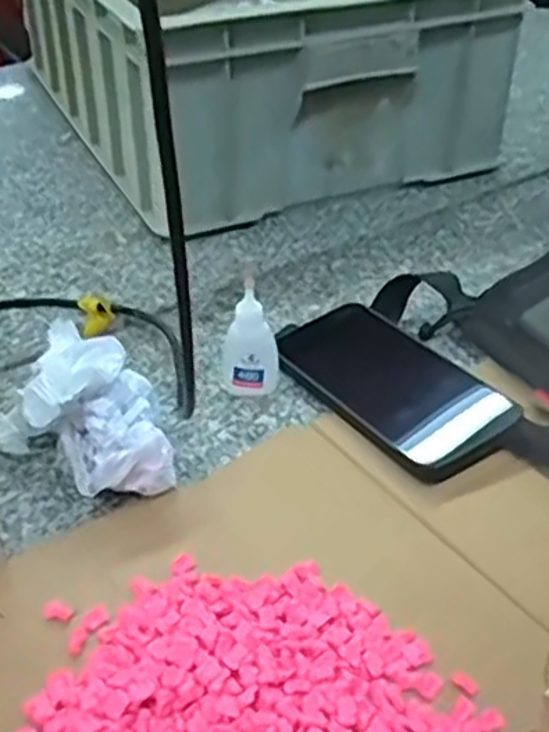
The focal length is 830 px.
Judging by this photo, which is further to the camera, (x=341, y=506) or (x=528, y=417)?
(x=528, y=417)

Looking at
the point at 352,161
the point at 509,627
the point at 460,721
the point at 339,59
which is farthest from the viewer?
the point at 352,161

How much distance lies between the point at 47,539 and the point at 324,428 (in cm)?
17.6

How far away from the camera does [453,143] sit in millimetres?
779

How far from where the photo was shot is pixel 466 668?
0.364 m

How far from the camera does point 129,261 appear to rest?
2.211ft

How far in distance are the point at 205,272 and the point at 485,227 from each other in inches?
9.74

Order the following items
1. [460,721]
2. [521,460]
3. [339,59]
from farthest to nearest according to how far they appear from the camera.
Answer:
[339,59], [521,460], [460,721]

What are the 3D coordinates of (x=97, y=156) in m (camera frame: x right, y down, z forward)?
(-0.173, -0.204, 0.827)

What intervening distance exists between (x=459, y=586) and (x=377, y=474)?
0.087m

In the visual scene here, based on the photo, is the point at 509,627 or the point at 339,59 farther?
the point at 339,59

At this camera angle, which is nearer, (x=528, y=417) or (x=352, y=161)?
(x=528, y=417)

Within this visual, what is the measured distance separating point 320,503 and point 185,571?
0.092 metres

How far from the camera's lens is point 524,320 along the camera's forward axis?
22.30 inches

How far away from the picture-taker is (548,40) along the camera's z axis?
3.692 ft

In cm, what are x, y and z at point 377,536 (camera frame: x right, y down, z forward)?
(5.4, 9.0, 43.0)

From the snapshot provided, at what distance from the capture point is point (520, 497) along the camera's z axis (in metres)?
0.454

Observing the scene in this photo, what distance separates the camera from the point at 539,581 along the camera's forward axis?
408 mm

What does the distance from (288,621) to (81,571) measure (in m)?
0.111

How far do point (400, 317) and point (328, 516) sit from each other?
8.50 inches

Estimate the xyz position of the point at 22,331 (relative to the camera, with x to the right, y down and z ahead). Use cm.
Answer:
(-18.0, -2.4, 59.2)

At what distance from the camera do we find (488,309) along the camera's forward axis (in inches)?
22.87

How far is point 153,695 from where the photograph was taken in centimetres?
33.2
